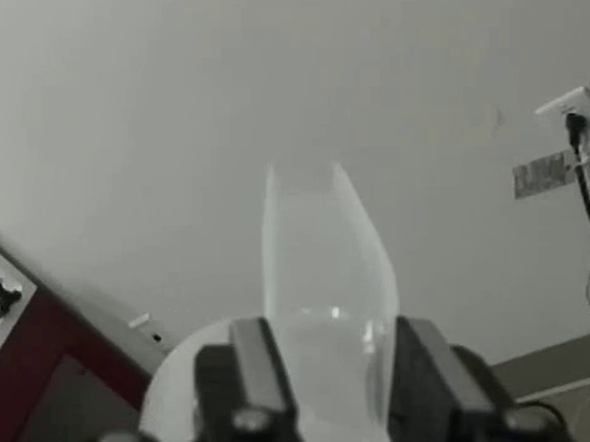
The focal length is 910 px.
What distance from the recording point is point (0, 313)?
1.637 meters

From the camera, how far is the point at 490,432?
0.423ft

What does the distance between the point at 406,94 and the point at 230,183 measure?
31.8cm

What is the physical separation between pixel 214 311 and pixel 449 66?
0.649m

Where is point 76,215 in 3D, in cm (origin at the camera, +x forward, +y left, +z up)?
(156.1, 38.2, 1.1)

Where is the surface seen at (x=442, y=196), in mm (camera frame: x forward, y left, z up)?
(1417, -216, 34)

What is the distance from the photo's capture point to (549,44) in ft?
4.017

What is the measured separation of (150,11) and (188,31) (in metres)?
0.059

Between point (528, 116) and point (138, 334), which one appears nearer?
point (528, 116)

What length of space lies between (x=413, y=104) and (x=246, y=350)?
1190 millimetres

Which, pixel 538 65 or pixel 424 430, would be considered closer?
pixel 424 430

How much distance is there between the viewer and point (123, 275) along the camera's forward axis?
5.398ft

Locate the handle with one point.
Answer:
[329,256]

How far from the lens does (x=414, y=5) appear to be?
3.986 ft

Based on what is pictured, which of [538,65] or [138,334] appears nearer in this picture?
[538,65]

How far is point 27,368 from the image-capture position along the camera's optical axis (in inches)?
62.70

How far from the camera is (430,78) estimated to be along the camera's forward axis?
4.210 ft

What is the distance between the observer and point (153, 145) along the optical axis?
143.6cm
